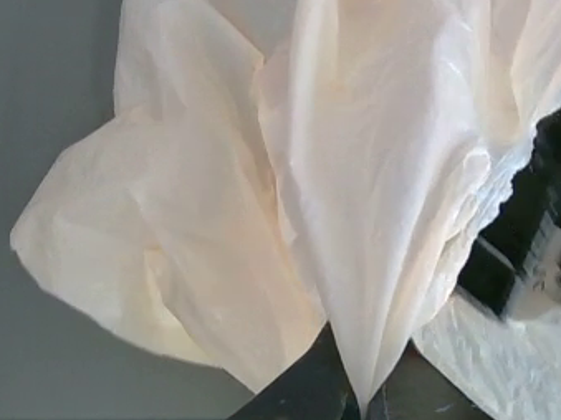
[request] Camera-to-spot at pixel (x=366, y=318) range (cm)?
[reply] 10.9 centimetres
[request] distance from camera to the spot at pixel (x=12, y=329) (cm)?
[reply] 28.1 centimetres
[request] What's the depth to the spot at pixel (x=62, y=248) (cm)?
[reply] 27.8 centimetres
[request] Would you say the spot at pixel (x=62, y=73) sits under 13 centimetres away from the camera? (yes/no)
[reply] no
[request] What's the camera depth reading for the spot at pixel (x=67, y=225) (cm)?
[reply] 27.7 centimetres
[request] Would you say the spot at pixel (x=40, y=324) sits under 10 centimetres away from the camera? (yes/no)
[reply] no
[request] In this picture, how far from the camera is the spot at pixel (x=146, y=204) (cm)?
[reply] 26.5 centimetres
